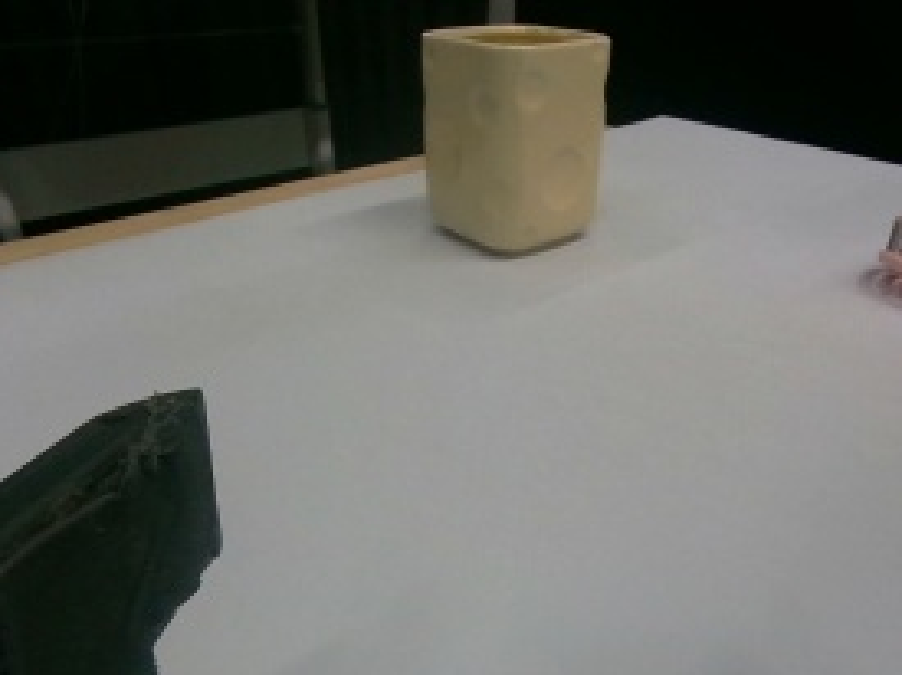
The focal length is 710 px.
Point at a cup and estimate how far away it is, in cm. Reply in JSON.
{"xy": [510, 73], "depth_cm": 34.7}
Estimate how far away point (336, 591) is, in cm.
19.8
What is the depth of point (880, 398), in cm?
28.8
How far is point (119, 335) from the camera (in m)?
0.319
